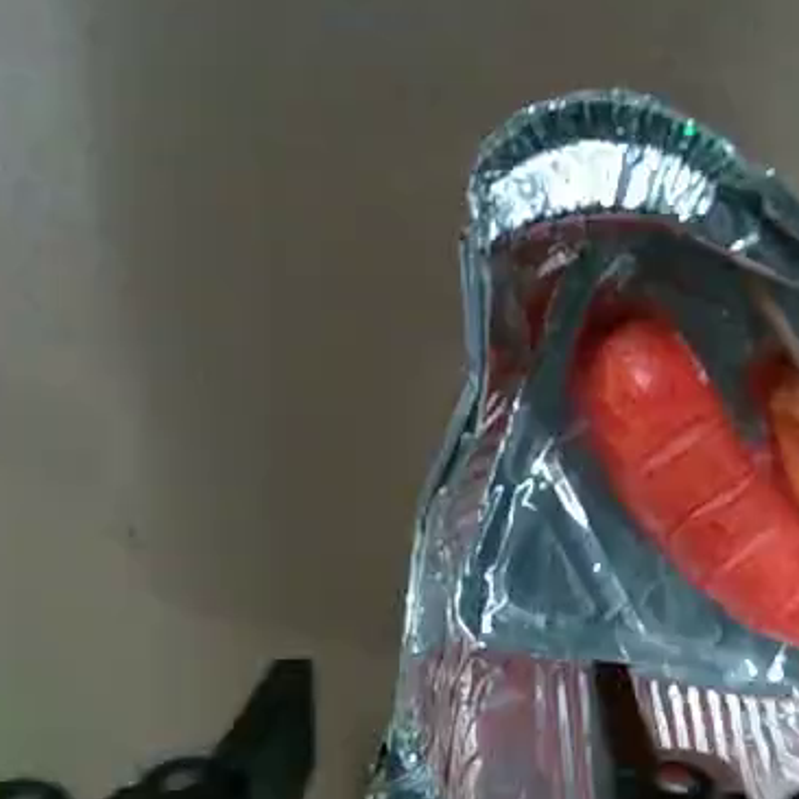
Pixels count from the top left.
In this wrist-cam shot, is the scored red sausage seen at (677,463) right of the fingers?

yes

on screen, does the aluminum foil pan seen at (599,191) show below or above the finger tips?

In the photo, the aluminum foil pan seen at (599,191) is above the finger tips.

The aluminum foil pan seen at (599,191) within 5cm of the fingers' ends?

no

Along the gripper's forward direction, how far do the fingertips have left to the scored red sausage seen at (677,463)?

Close to 0.028m.

